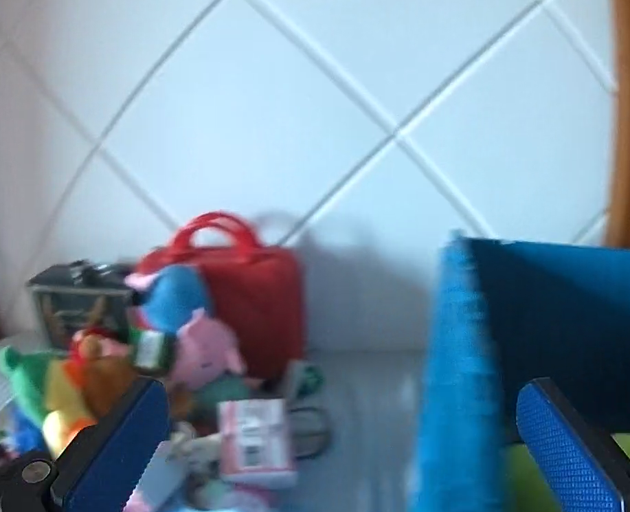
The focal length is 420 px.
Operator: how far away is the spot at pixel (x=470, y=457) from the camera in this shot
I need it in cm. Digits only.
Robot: 17.2
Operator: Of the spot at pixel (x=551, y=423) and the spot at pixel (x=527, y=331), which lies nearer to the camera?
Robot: spot at pixel (x=551, y=423)
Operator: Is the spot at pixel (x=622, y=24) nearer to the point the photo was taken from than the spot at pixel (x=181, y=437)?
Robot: No.
